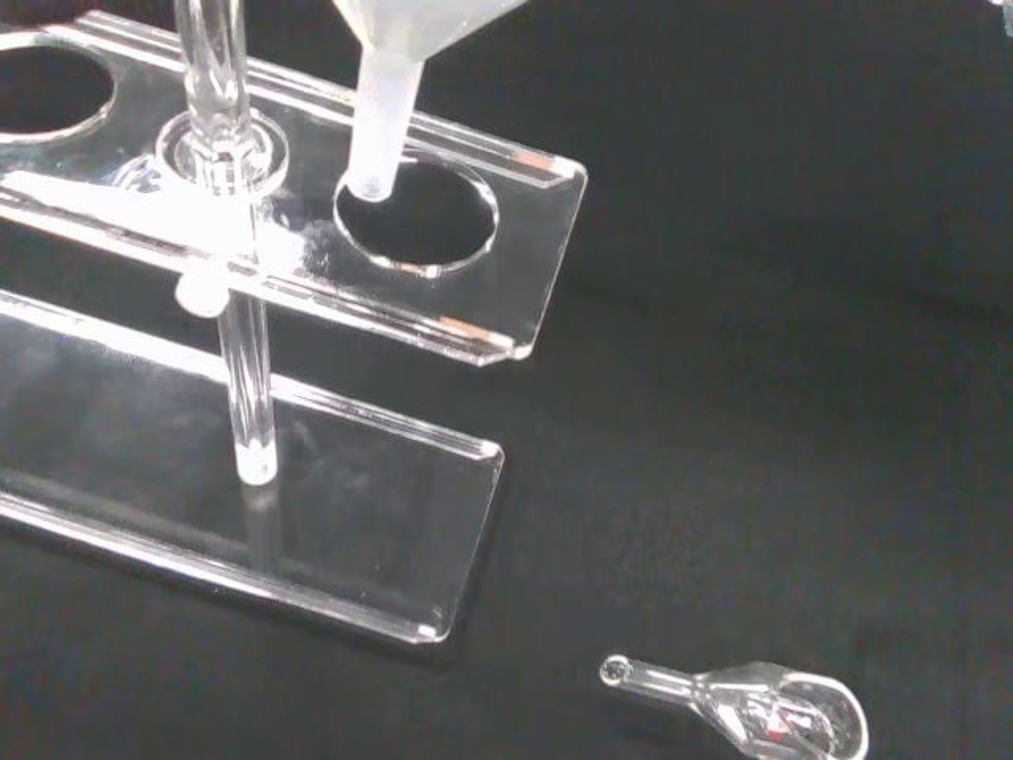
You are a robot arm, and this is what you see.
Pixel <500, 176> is 184 mm above the table.
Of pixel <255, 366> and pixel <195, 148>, pixel <195, 148> is higher.
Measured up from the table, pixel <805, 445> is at 0 mm.
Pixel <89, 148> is 181 mm above the table.
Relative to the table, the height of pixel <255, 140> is 185 mm.
